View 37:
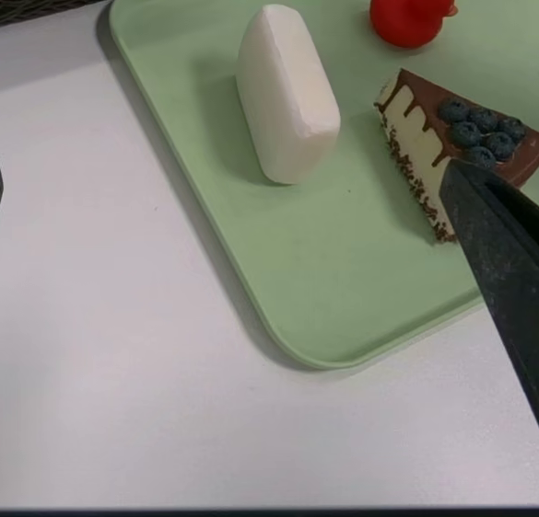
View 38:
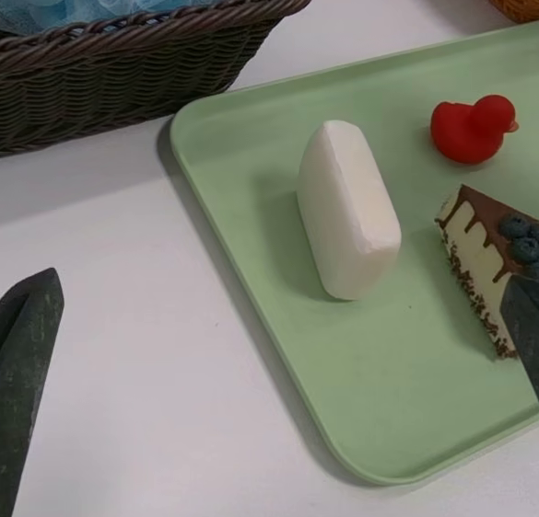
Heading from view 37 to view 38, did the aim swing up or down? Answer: up
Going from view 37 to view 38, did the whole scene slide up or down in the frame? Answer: down
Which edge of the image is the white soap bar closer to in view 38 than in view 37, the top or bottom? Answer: bottom
